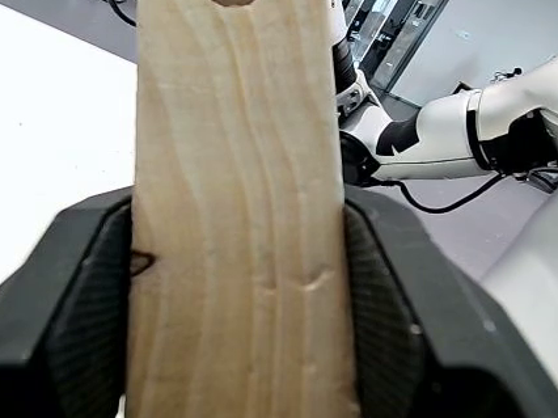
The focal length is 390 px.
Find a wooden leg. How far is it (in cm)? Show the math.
Pixel: (242, 367)
Opposite edges: (138, 138), (337, 138)
Size in pixels = 337 - 138 = 199 px
True size ≈ 4.0 cm
Depth = focal length × true size / size in pixels = 390 × 4.0 / 199 = 7.8 cm
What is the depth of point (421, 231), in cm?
6.8
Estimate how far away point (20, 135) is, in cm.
44.7
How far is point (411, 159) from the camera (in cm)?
32.9
